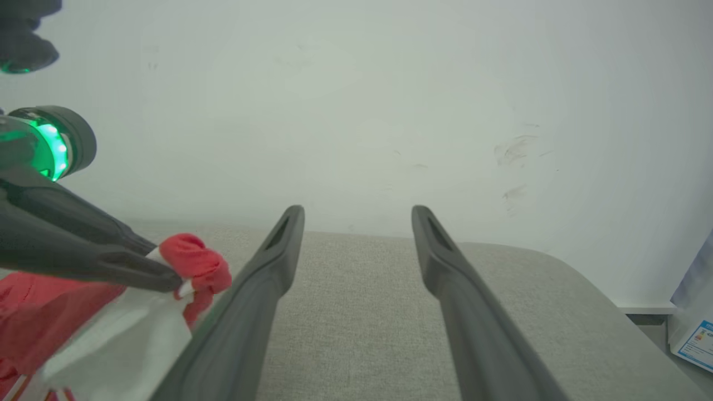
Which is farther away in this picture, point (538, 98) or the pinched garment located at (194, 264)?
Point (538, 98).
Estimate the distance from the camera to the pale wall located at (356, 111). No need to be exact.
21 inches.
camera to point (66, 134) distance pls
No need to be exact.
6 inches.
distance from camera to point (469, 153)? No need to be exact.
22 inches.
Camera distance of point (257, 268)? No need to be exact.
3 inches.
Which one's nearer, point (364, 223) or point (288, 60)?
Point (288, 60).
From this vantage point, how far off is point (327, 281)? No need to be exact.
13 inches.
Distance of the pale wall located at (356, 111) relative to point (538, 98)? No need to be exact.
14 inches.
